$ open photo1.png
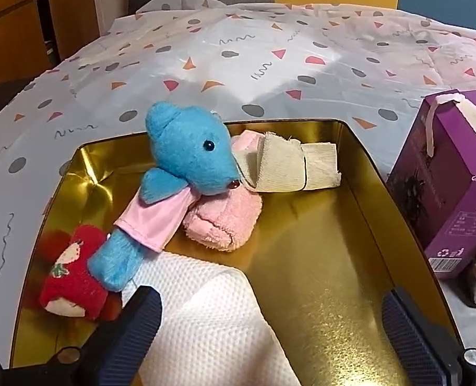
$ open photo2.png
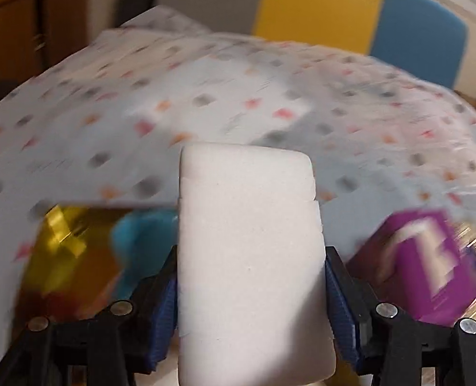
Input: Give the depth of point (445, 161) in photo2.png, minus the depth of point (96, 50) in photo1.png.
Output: -19.7 cm
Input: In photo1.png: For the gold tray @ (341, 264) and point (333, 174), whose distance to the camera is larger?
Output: Point (333, 174)
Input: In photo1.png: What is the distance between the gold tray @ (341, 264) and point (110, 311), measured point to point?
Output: 19.0 cm
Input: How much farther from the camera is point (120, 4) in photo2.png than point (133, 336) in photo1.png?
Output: 84.4 cm
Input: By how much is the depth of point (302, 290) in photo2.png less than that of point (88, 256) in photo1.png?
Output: 11.9 cm
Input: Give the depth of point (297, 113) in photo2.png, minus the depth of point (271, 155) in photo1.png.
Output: 30.9 cm
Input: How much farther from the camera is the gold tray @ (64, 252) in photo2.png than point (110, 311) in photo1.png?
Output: 5.6 cm
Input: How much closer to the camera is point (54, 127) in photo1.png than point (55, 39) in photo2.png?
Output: 54.4 cm
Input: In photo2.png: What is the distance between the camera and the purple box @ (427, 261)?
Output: 18.6 cm
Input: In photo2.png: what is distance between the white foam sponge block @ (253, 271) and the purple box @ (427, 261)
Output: 16.4 cm
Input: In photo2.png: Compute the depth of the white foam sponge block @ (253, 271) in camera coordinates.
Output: 10.3 cm
